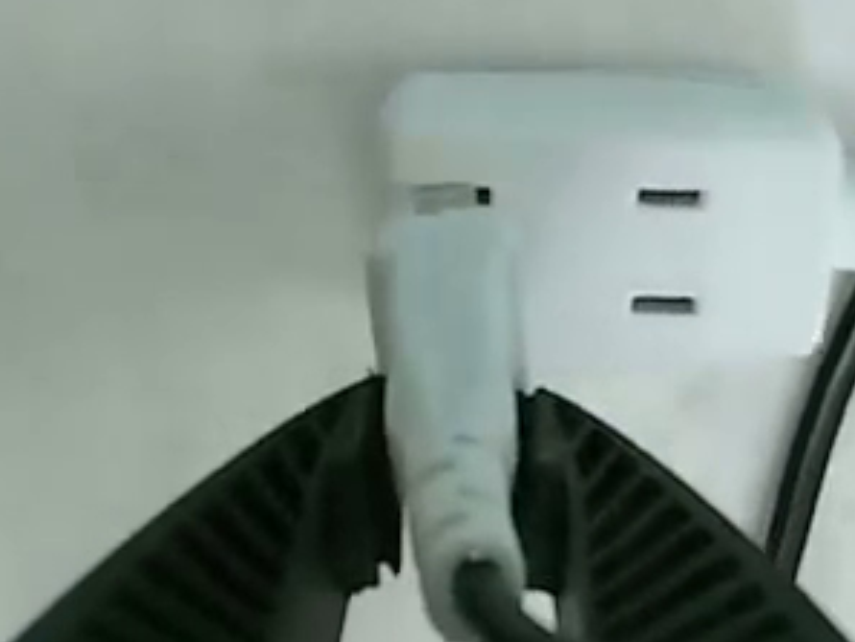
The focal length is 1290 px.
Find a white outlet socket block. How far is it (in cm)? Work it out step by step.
Pixel: (683, 214)
Opposite edges: (640, 76), (640, 367)
Apparent size = 367 − 76 = 291 px
True size ≈ 3.5 cm
Distance from the camera = focal length × true size / apparent size = 1290 × 3.5 / 291 = 15.5 cm
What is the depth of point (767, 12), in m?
0.15
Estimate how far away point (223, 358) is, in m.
0.17
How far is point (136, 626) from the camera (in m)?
0.10
